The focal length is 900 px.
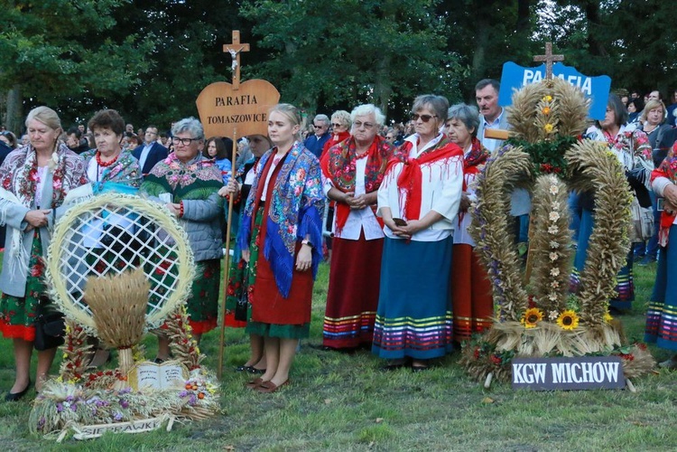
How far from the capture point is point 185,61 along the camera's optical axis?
26328 mm

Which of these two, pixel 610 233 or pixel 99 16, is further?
pixel 99 16

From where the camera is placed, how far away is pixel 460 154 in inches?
259

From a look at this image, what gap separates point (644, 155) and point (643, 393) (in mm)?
2674

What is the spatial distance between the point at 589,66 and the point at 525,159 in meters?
21.8

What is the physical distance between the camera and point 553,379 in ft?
19.2

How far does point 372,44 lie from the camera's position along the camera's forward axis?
2231cm

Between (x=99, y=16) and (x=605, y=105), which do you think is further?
(x=99, y=16)

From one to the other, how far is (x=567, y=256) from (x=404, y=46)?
17.1 meters

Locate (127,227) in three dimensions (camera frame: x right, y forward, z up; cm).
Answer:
(-133, 566, -1)

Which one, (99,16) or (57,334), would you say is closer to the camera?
(57,334)

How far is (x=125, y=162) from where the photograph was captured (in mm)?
6297

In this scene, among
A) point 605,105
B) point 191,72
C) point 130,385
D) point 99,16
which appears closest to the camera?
point 130,385

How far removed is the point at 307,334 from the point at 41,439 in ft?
6.27

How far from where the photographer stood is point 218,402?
5723 millimetres

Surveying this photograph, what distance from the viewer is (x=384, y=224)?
6.67 m

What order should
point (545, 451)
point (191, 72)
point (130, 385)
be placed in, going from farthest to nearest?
point (191, 72) > point (130, 385) > point (545, 451)

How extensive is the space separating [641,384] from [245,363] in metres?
2.92

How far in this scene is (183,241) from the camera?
5547 millimetres

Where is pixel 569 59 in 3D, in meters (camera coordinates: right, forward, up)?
(6.58, 25.62, 4.75)

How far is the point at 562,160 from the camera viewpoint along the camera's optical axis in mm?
6109

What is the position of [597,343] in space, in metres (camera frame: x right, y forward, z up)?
(1.73, 6.02, -0.78)

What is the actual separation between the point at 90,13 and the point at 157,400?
53.4 ft
